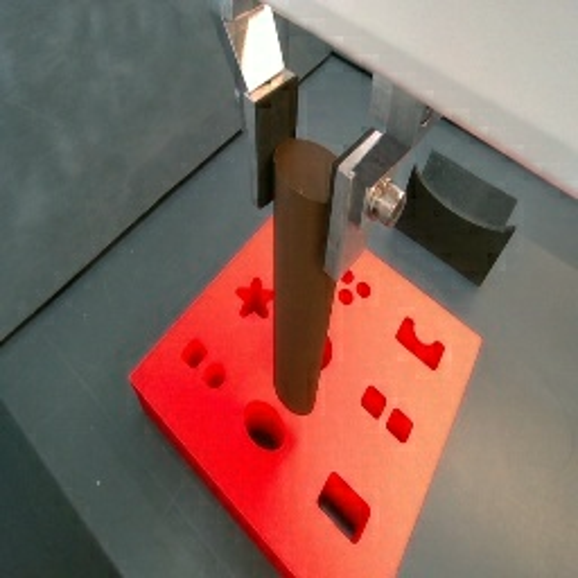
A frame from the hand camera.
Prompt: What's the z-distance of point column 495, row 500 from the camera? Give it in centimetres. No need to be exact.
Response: Depth: 31 cm.

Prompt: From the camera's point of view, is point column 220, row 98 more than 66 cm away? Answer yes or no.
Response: No.

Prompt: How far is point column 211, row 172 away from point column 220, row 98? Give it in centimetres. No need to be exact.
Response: I get 9 cm.

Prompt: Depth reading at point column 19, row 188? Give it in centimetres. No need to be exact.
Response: Roughly 36 cm.

